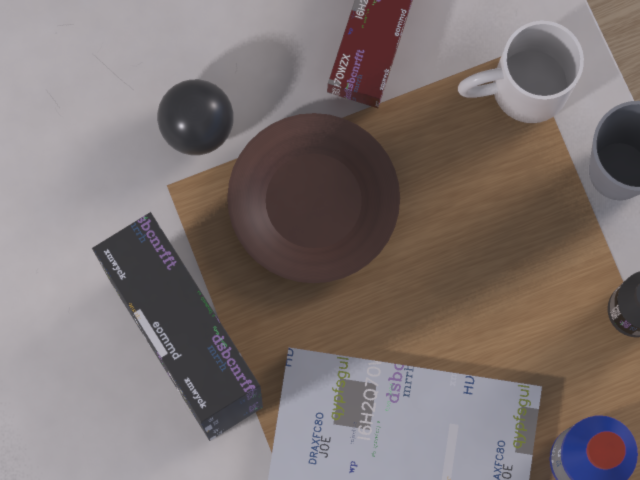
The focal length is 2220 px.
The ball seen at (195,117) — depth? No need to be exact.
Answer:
about 1.9 m
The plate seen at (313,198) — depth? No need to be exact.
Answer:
about 2.0 m
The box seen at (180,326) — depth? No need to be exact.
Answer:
about 1.7 m
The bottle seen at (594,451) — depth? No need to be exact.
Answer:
about 1.8 m
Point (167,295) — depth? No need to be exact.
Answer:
about 1.7 m
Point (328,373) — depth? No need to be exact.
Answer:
about 1.9 m
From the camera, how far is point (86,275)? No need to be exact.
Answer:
about 1.9 m
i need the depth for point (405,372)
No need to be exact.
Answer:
about 1.9 m
